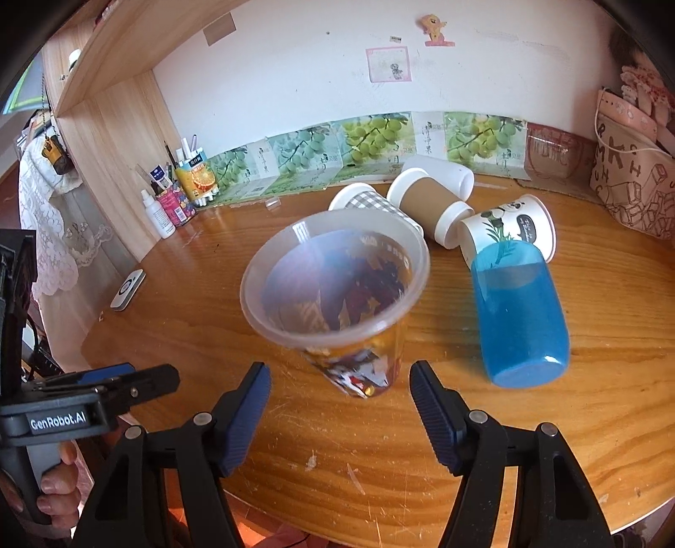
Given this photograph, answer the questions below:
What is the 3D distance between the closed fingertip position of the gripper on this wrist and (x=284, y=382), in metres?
0.10

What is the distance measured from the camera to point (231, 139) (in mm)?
493

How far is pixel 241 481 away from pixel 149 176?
64.8 cm

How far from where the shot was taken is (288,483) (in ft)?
0.49

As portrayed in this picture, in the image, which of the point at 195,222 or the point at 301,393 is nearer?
the point at 301,393

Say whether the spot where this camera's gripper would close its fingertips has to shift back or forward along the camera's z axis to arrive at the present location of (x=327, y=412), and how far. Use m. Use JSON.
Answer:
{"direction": "forward", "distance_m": 0.054}

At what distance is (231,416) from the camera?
2.88 inches

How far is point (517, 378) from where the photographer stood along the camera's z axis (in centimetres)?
13.9

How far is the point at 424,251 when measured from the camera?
0.365ft

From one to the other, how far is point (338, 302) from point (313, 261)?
0.04 metres

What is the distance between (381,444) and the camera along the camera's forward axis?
6.26 inches

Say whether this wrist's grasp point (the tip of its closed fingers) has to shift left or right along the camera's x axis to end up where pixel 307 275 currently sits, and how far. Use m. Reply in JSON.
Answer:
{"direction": "left", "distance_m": 0.023}

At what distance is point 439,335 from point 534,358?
90 millimetres

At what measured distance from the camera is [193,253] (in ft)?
1.34

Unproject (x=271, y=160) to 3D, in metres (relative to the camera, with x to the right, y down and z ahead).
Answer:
(-0.162, -0.315, 0.522)

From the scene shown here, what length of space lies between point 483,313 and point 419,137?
0.38m

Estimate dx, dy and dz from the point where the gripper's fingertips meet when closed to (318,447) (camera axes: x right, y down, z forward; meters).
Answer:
(-0.018, 0.072, 0.037)

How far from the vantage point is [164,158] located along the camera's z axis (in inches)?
18.82

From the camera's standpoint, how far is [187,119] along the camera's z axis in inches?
18.05

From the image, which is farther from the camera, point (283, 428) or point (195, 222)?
point (195, 222)

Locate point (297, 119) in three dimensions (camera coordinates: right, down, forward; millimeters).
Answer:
(-89, -360, 432)

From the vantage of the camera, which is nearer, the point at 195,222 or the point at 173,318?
the point at 173,318

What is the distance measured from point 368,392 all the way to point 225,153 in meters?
0.63

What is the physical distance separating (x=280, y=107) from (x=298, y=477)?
58.6cm

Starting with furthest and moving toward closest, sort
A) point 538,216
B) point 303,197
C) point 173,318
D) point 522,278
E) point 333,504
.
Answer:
1. point 303,197
2. point 173,318
3. point 538,216
4. point 522,278
5. point 333,504

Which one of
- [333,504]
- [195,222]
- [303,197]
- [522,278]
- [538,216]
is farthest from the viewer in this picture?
[195,222]

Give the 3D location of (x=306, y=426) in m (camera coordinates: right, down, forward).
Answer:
(-0.027, 0.097, 0.179)
